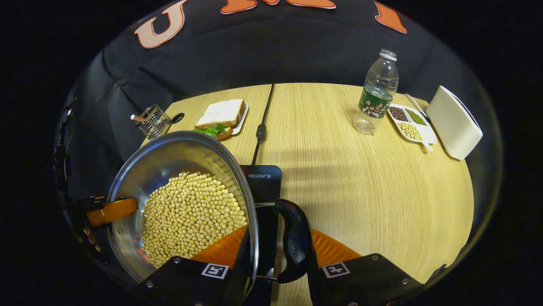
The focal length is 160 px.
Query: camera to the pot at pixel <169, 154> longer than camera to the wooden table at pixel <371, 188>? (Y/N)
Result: N.
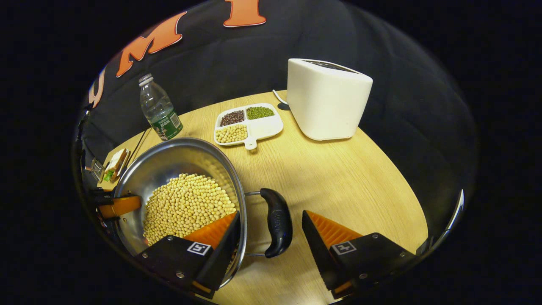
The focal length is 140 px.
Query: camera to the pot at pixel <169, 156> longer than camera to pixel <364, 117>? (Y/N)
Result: N.
